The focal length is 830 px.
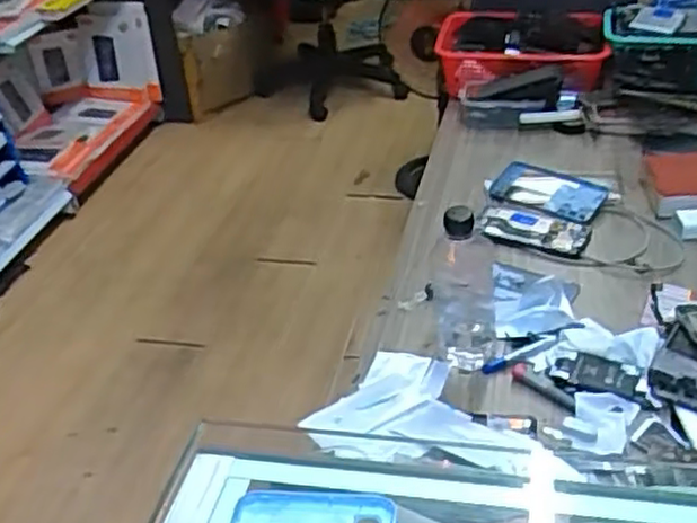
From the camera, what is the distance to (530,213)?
1.112 metres

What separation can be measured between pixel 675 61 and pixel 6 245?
181.6 centimetres

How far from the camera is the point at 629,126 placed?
1.250m

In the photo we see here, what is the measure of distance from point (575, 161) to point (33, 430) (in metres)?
1.365

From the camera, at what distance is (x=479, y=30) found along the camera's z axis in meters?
1.470

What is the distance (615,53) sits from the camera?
1.310m

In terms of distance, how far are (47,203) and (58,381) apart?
63.9cm

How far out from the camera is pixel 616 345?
2.822ft

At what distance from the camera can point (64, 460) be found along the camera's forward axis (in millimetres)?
1832

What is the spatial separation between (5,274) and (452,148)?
1529mm

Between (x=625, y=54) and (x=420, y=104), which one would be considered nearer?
(x=625, y=54)

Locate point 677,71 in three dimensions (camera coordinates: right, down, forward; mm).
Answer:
(515, -298, 1289)

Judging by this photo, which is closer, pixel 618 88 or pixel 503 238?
pixel 503 238

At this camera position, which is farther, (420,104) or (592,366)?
(420,104)

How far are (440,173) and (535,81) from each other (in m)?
0.211

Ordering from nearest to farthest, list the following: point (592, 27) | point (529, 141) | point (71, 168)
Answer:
point (529, 141), point (592, 27), point (71, 168)

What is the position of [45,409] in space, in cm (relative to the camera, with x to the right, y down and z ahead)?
(-71.4, 35.1, 198.4)

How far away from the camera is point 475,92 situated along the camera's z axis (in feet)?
4.588

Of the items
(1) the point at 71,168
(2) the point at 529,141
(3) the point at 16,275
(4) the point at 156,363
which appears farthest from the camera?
(1) the point at 71,168

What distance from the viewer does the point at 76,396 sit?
2.032 m

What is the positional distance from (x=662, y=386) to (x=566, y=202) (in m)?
0.365

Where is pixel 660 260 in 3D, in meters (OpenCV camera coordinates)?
(0.387, -0.001, 1.011)

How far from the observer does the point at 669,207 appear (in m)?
1.068
